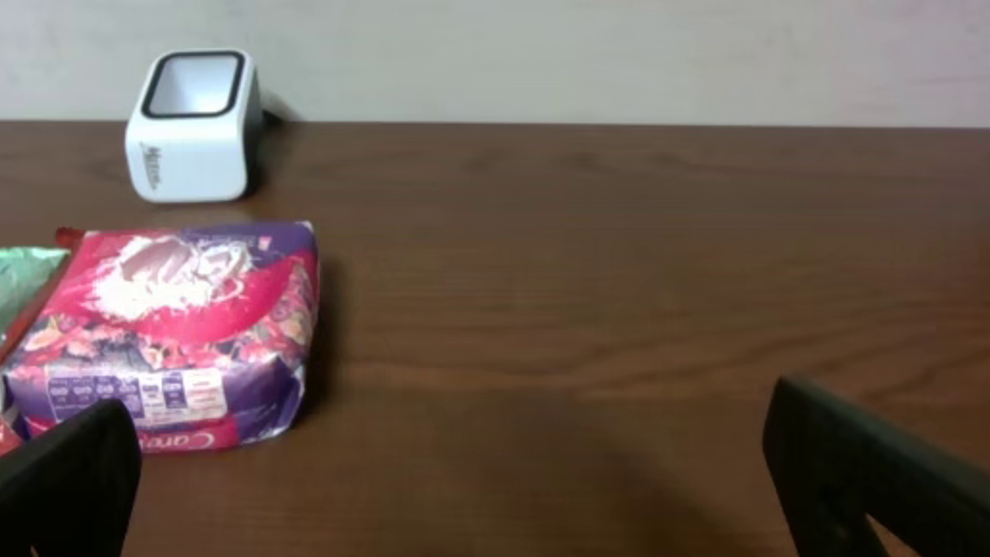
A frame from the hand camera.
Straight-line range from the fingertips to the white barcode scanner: 42.5 cm.
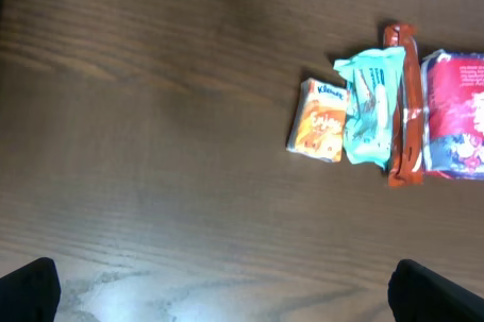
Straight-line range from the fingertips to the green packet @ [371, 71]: 30.6 cm.
